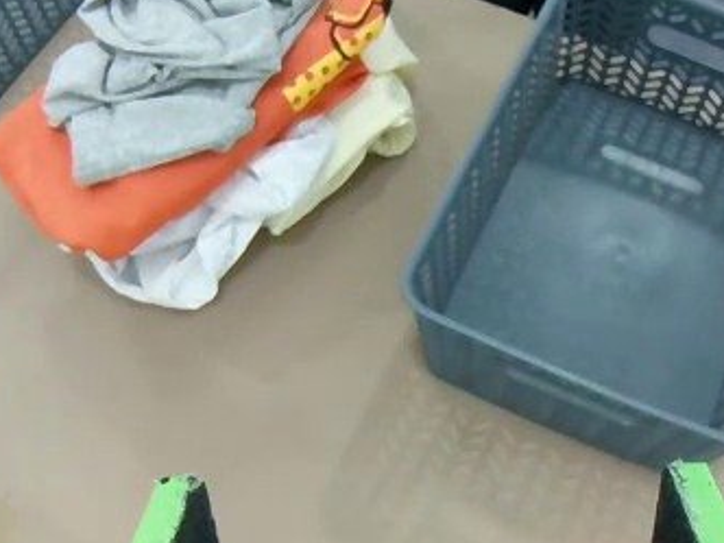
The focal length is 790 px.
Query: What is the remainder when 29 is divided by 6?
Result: The remainder is 5.
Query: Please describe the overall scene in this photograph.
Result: A pile of fabric items in several colours rests on a brownish surface at the upper left, and an empty plastic basket stands on the right. Part of another perforated item is visible in the top left corner. Two green-tipped gripper fingers appear along the bottom edge.
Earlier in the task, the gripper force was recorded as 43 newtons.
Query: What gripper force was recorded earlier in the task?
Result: The recorded gripper force was 43 newtons.
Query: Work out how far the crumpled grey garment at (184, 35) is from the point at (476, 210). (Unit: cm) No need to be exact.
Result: 23
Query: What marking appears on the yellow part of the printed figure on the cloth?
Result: The yellow part of the figure is marked with orange-red spots.
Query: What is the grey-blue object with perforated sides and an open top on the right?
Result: An empty plastic basket.
